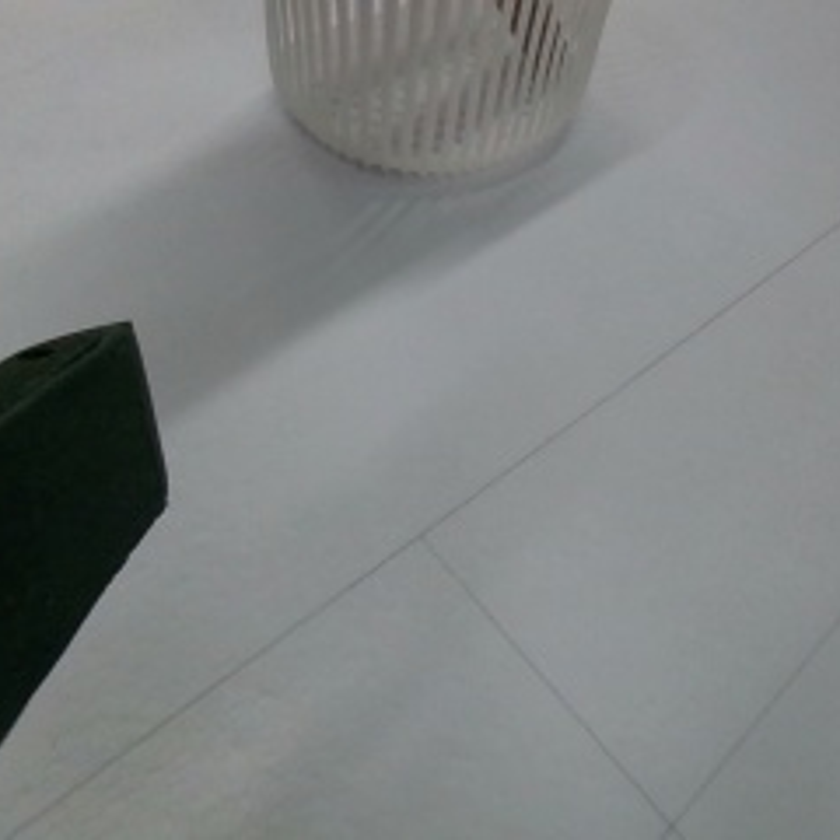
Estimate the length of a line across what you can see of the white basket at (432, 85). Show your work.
True size ≈ 11.0 cm
Opposite edges: (278, 87), (582, 87)
Size in pixels = 582 - 278 = 304 px
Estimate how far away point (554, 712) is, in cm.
18.8
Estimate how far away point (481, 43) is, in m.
0.23
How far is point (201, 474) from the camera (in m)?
0.20
